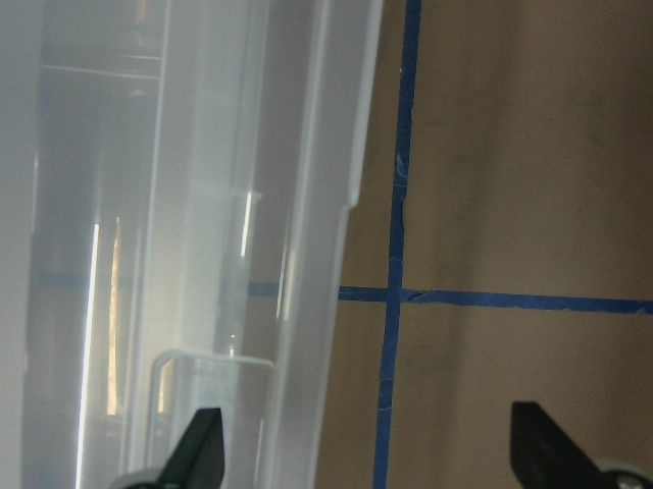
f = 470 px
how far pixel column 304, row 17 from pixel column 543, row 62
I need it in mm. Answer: Around 159 millimetres.
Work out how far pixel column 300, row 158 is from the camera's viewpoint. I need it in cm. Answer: Around 32 centimetres.
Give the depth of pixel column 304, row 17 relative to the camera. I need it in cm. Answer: Around 31 centimetres.
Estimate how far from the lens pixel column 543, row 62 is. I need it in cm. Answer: Around 31 centimetres.
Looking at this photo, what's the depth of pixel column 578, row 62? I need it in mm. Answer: Around 312 millimetres.
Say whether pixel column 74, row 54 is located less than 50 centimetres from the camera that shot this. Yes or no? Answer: Yes.
